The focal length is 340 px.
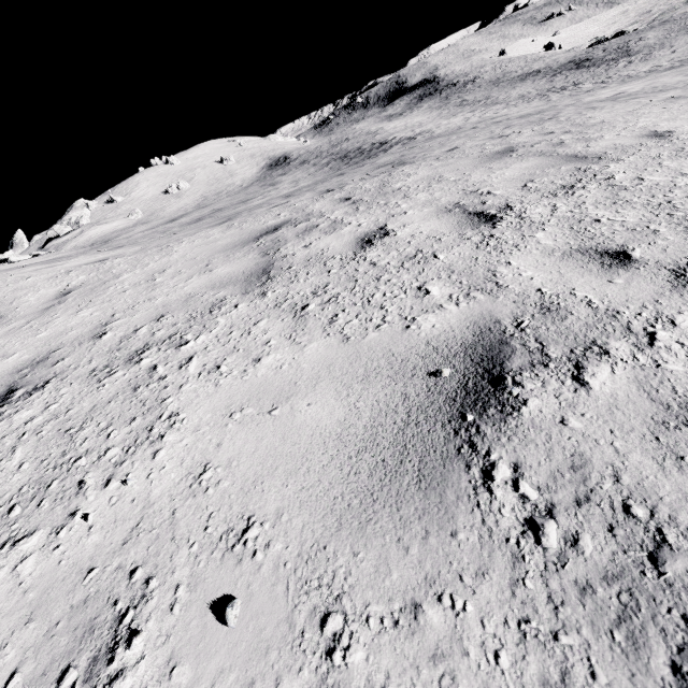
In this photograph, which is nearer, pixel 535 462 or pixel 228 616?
pixel 228 616

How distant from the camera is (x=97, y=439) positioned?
5.87ft

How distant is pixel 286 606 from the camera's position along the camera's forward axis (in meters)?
0.96

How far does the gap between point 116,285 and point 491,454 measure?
4.68m

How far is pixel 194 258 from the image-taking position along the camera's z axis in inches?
178

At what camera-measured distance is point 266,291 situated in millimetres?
2963

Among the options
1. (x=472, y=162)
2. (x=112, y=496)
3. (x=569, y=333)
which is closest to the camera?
(x=112, y=496)

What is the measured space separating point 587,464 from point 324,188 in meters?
7.74

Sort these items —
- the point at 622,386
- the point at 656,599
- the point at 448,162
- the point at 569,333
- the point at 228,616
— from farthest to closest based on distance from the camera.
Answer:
the point at 448,162, the point at 569,333, the point at 622,386, the point at 228,616, the point at 656,599

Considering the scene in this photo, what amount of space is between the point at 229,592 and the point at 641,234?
9.76 ft

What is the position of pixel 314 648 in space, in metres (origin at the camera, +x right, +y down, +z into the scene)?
(-0.07, 0.77, 0.87)

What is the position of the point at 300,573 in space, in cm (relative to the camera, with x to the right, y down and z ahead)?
(-13, 68, 102)

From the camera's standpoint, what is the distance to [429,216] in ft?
12.0

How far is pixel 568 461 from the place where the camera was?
3.65ft

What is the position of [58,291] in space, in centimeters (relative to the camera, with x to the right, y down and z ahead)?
(-394, -72, 475)

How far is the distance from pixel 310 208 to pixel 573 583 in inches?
219

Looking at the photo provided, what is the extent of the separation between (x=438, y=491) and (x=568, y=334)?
1.03 metres

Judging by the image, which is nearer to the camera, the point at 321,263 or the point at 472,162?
the point at 321,263

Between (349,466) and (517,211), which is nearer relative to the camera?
(349,466)

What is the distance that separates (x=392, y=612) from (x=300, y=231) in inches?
165

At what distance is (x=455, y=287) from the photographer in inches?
88.4

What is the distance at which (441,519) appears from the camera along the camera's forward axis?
1.05 metres

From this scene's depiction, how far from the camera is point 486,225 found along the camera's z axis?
306 centimetres
